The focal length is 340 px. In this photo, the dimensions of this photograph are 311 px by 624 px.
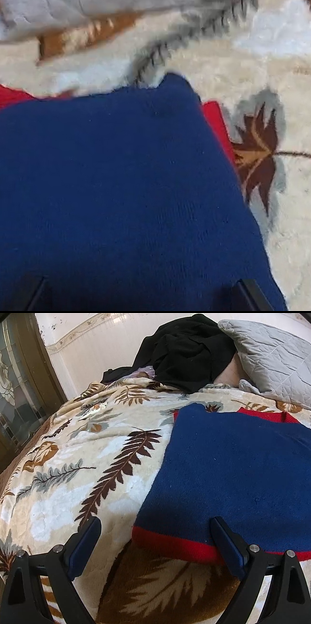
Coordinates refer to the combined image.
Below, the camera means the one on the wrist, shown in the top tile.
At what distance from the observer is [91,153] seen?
19.3cm

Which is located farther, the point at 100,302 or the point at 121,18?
the point at 121,18

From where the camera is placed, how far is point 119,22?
0.37 metres

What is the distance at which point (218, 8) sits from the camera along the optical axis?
369 mm

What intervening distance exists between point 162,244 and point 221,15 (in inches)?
11.84

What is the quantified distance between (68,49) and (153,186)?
24.4 cm

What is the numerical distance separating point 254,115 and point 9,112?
0.18 meters

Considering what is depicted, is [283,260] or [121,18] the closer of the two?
[283,260]

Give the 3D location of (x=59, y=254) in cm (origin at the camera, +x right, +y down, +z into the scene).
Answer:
(-4.5, 4.6, 15.0)

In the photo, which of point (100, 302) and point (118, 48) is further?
point (118, 48)

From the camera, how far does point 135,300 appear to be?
5.22 inches

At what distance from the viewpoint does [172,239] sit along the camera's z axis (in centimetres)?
14.8

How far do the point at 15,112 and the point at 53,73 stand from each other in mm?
94

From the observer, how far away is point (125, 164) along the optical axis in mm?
183

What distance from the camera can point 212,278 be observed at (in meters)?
0.13

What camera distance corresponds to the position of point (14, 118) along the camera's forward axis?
0.761ft

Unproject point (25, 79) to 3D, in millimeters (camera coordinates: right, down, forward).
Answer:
(-128, -79, 318)
